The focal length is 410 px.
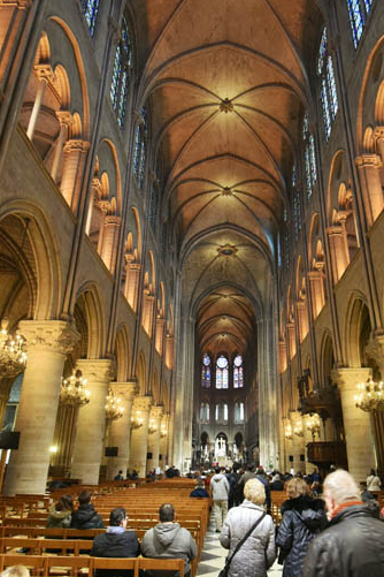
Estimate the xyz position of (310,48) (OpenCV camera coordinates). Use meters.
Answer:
(5.80, -11.44, 20.98)

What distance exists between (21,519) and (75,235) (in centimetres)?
839

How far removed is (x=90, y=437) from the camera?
13708 millimetres

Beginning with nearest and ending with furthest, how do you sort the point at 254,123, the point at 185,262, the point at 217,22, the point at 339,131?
the point at 339,131
the point at 217,22
the point at 254,123
the point at 185,262

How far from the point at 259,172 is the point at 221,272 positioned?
13.9 metres

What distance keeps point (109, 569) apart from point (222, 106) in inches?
1037

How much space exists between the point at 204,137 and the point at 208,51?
21.0 ft

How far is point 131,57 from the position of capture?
67.4ft

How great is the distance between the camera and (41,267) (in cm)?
1134

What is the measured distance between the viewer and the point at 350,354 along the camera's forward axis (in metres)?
14.2

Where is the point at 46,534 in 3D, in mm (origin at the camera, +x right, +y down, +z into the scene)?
(-1792, 3035, 4923)

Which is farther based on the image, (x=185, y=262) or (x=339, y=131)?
(x=185, y=262)

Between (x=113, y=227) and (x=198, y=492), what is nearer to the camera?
(x=198, y=492)

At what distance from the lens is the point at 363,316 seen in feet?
51.5

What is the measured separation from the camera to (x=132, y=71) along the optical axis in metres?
20.5

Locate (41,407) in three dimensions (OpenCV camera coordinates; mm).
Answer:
(-3747, 2995, 10370)

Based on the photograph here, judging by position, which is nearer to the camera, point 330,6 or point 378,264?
point 378,264

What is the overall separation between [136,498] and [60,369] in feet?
13.1

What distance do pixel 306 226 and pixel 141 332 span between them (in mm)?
9937

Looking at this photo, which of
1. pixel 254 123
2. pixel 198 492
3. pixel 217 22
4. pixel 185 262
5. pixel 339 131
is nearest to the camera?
pixel 198 492

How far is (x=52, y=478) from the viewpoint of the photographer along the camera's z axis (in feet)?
56.6

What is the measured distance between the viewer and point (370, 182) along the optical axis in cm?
1308

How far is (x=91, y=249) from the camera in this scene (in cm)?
1383
